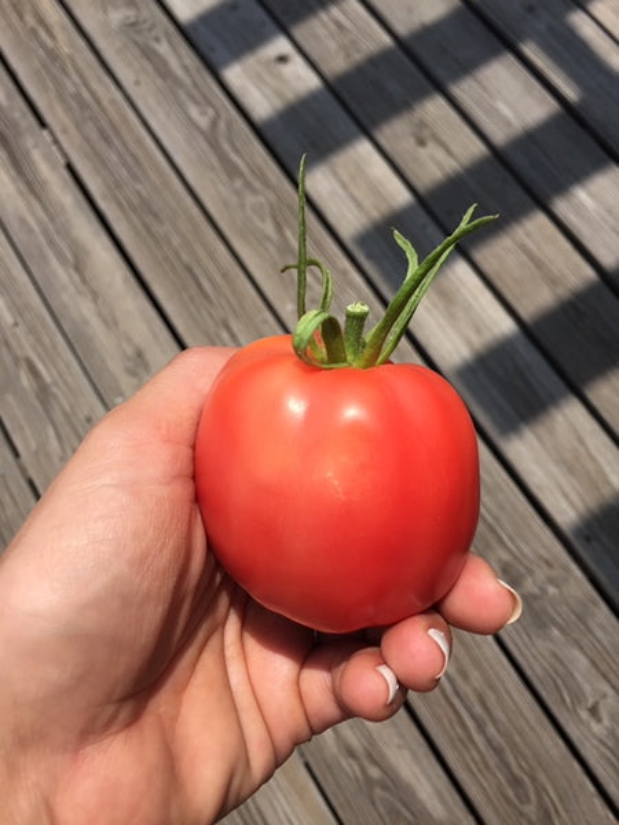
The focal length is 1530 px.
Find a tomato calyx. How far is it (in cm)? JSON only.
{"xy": [398, 312], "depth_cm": 39.3}
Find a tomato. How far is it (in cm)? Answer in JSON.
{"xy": [340, 459], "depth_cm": 39.2}
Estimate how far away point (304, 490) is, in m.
0.39
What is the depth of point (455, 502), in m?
0.41
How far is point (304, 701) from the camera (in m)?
0.48
